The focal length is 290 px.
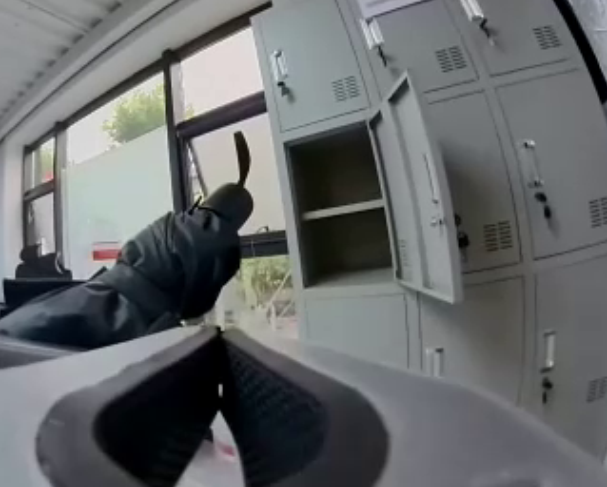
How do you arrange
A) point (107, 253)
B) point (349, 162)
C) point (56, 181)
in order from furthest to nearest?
point (56, 181) > point (107, 253) > point (349, 162)

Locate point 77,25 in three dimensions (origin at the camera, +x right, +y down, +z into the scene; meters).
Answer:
(-1.731, -1.747, 1.394)

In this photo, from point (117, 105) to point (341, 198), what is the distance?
225.2 cm

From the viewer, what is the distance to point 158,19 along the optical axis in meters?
1.414

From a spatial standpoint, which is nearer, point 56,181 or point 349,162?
point 349,162

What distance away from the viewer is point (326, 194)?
3.956 ft

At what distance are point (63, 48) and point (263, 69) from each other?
7.814 feet

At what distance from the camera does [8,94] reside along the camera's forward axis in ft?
5.751

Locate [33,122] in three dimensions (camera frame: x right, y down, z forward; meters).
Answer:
(-2.876, -1.245, 2.011)

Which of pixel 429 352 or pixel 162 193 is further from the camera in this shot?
pixel 162 193

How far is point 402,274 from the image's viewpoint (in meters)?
0.752

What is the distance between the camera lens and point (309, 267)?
904 millimetres

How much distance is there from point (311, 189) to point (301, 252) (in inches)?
16.15

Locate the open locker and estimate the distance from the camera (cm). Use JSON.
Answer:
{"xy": [345, 164], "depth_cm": 117.3}

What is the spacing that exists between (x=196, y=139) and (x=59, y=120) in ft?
6.655

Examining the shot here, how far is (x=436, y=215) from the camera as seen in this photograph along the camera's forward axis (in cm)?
54.0

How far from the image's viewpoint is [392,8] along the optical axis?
0.687 meters

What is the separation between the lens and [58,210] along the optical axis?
2.219m
